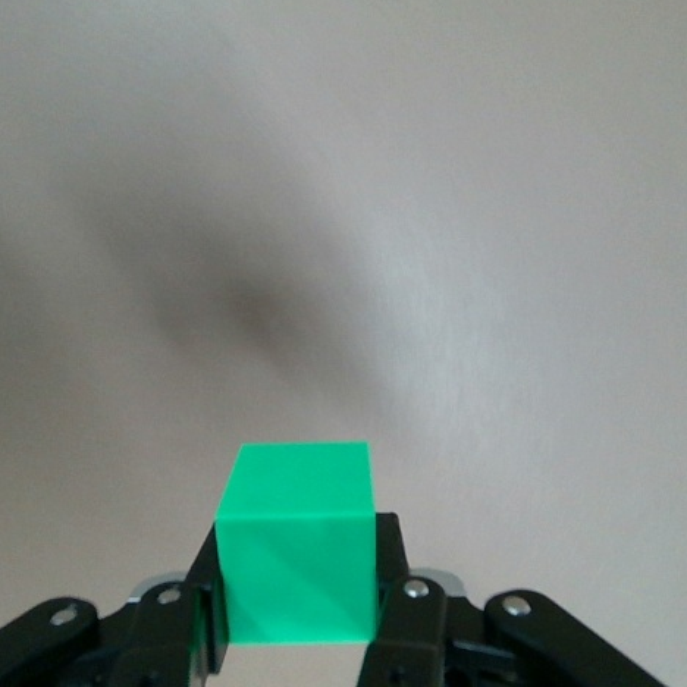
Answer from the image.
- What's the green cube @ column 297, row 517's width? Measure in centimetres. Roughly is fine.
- 3 cm.
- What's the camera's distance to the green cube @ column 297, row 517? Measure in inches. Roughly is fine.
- 5 in.
